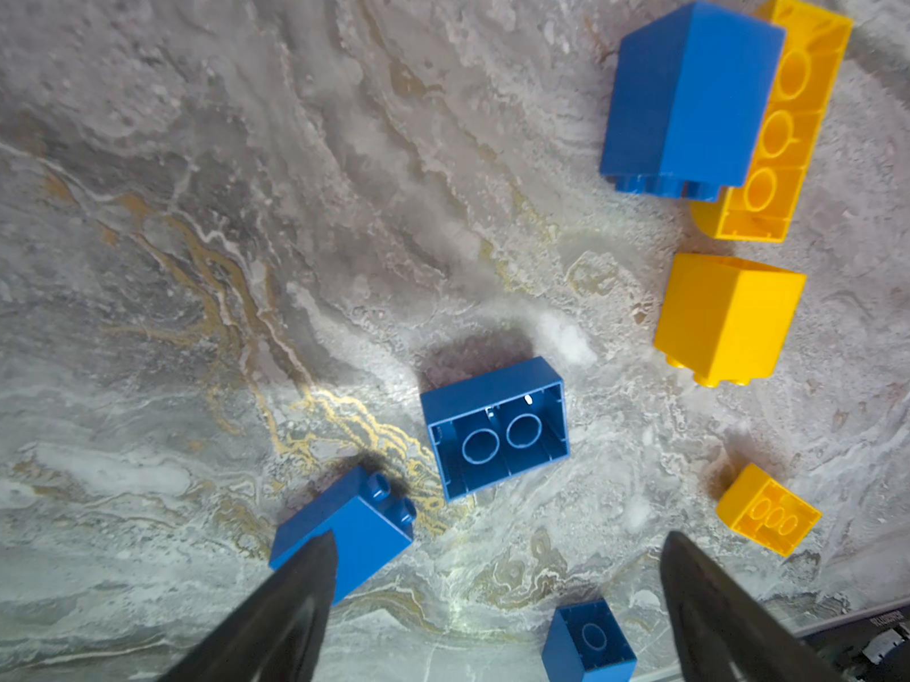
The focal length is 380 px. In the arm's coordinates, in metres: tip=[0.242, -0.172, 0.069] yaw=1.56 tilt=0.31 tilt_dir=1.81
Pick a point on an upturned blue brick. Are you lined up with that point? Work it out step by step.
Upturned blue brick: at (495, 427)
Spot straight below the gripper: (463, 446)
Offset right in the image ≈ 0.013 m
Offset up in the image ≈ 0.001 m
Image right, in the arm's axes = (cos(yaw), sin(yaw)) = (cos(1.56), sin(1.56)) = (0.011, 1.000)
Image up, in the arm's axes = (-sin(yaw), cos(yaw)) = (-1.000, 0.011)
Move = offset right × image right + offset up × image up = 0.013 × (0.011, 1.000) + 0.001 × (-1.000, 0.011) = (-0.001, 0.013) m
New position = tip + move = (0.242, -0.172) + (-0.001, 0.013) = (0.241, -0.159) m
Length of the move = √((-0.001)² + 0.013²) = 0.013 m
Lined up (within 0.02 m)? 0.013 < 0.02, so yes
